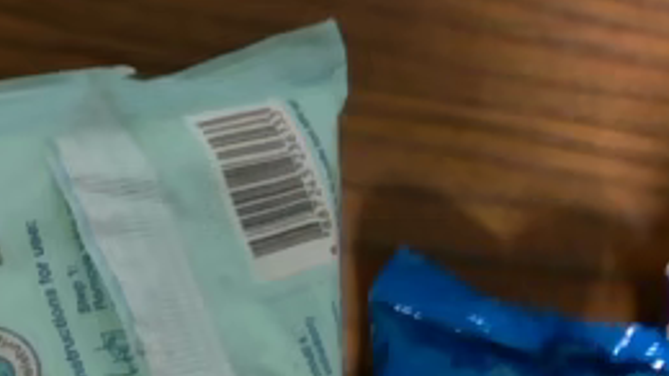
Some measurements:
Is distance camera to pixel (459,315) smaller than 10 centimeters? (yes/no)
Answer: No
How far does pixel (549,166) lie from the point of view of this shot?
Answer: Maybe 17.1 centimeters.
What is the depth value of pixel (60,343)?
Answer: The camera is 9.8 centimeters from pixel (60,343).
